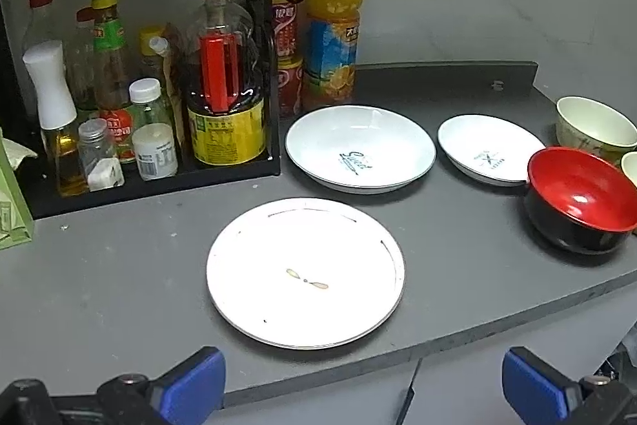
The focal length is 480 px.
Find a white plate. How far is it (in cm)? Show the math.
Position in the image: (300, 272)
Edges: (206, 273), (404, 273)
Size in the image = 404 - 206 = 198 px
Physical size: about 19.5 cm
Distance from the camera = focal length * physical size / size in the image = 480 * 19.5 / 198 = 47.3 cm
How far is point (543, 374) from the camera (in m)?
0.111
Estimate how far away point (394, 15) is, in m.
0.743
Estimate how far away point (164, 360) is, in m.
0.411
